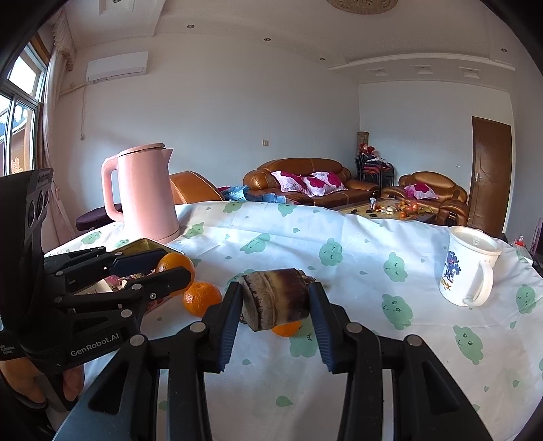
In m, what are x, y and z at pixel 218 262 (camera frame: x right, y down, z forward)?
(-0.099, 0.050, 0.359)

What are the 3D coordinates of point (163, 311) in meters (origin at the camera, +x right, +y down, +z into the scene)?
(-0.145, 0.102, 0.232)

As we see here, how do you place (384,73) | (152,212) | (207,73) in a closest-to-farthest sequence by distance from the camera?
(152,212), (207,73), (384,73)

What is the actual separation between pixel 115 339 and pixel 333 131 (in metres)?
4.26

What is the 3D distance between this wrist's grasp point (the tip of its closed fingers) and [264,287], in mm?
20

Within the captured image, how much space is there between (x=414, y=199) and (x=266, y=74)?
294.5cm

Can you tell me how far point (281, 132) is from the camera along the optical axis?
9.823ft

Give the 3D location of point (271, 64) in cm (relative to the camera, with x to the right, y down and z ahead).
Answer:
(-4.3, -265.8, 248.8)

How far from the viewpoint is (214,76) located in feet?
6.97

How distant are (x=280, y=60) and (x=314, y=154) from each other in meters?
1.82

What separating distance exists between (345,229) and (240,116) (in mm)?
2771

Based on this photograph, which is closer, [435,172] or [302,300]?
[302,300]

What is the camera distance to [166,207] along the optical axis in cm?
43.0

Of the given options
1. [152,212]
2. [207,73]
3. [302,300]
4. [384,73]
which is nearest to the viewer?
[302,300]

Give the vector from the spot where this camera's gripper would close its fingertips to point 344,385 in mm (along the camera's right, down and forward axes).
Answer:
(61, 97, 11)

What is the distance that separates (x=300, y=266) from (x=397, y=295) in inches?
6.31

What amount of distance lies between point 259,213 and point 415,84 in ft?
15.15

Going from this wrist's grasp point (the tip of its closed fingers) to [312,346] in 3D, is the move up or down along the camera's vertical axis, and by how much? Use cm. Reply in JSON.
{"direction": "down", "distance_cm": 7.9}

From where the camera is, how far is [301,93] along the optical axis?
9.737ft

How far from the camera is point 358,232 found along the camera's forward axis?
37.2 centimetres

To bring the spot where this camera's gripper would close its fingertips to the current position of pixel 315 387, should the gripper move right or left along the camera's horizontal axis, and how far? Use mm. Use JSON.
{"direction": "right", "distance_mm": 35}

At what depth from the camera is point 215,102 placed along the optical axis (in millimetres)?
2286

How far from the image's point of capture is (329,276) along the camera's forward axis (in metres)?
0.31

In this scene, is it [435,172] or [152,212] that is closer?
[152,212]

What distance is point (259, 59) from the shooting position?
2353 millimetres

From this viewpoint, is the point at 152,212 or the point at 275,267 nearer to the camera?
the point at 275,267

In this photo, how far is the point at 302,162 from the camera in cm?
307.8
